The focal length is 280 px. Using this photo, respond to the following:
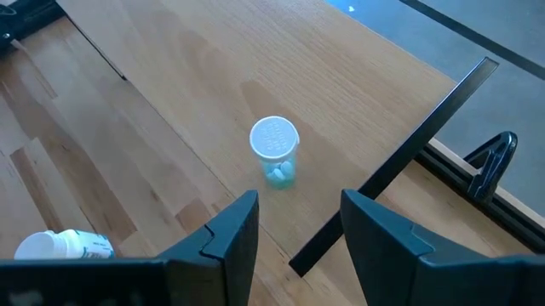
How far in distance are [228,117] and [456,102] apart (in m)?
0.169

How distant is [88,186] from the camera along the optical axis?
374 millimetres

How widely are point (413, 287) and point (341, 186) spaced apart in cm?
14.0

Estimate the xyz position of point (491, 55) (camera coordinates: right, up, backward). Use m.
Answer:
(1.089, 0.501, -1.389)

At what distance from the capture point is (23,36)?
19.49 inches

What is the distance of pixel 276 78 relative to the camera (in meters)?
0.244

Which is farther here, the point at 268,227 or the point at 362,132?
the point at 362,132

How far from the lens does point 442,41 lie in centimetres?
144.8

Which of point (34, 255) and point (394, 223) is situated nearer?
point (394, 223)

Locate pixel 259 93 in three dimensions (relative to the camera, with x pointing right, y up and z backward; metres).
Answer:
(-0.015, 0.052, -0.239)

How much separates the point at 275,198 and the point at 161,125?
0.277 m

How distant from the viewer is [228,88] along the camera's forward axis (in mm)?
243

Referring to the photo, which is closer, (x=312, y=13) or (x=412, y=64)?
(x=412, y=64)

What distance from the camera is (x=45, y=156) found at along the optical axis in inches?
15.64

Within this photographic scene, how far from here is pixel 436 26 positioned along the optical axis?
1488 mm

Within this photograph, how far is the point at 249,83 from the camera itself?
24.4cm

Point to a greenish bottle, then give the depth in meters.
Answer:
(274, 153), 0.150 meters

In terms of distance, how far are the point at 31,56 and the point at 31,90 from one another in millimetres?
78
